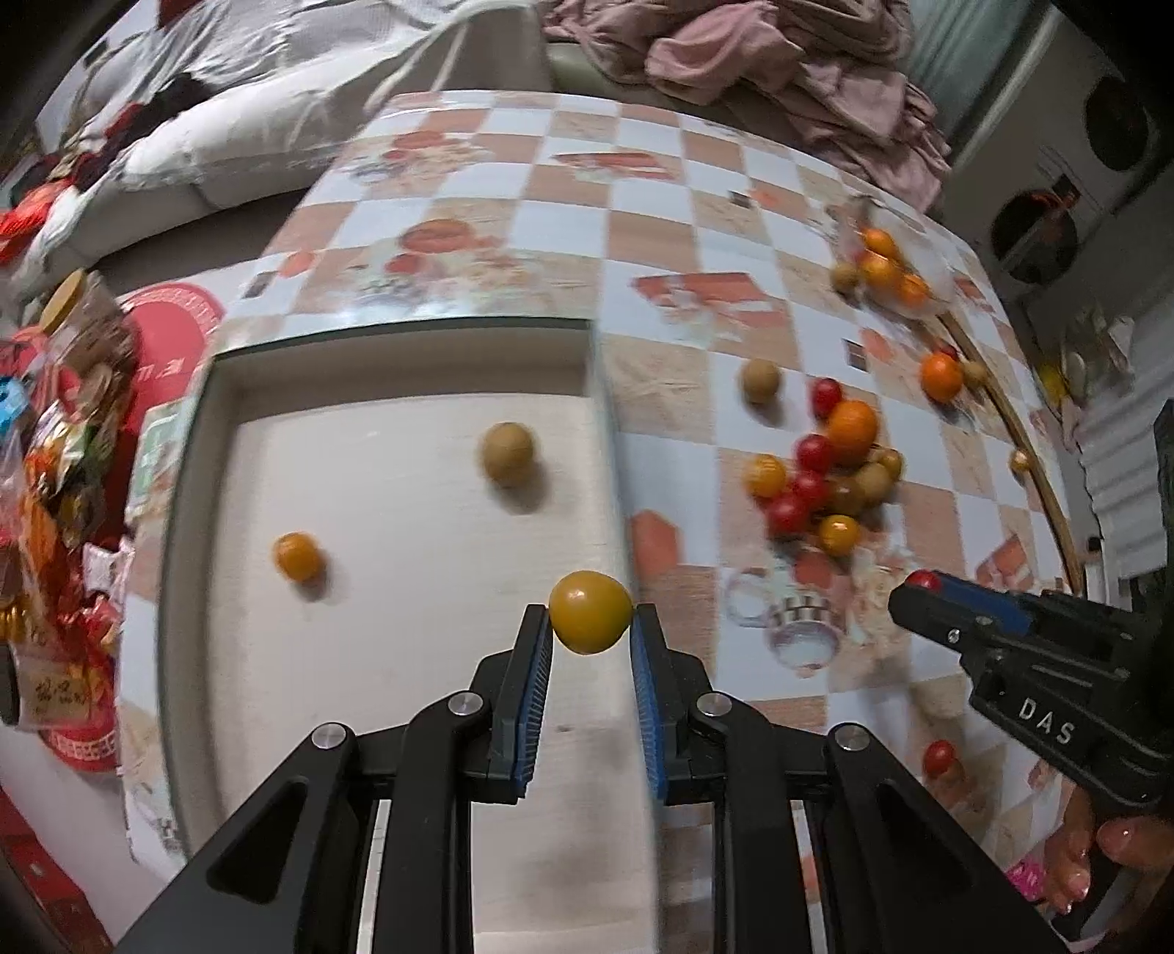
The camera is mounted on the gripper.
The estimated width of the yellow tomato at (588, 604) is 0.9 in.
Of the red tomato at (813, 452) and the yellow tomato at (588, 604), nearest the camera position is the yellow tomato.
